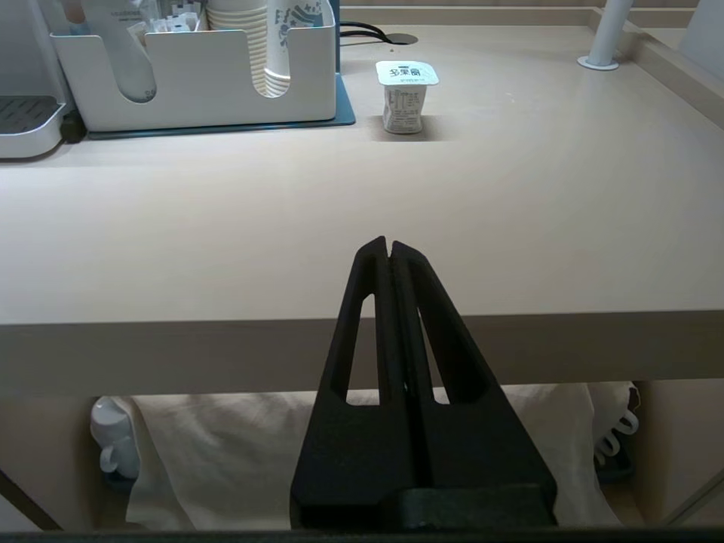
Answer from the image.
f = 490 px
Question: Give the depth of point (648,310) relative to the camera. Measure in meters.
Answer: approx. 0.359 meters

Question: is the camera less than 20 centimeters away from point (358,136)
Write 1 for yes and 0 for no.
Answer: 0

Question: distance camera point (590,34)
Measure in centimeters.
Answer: approx. 83.1 centimeters

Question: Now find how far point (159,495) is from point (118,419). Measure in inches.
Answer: approx. 5.4 inches

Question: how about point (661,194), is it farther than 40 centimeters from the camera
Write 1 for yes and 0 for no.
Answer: 1

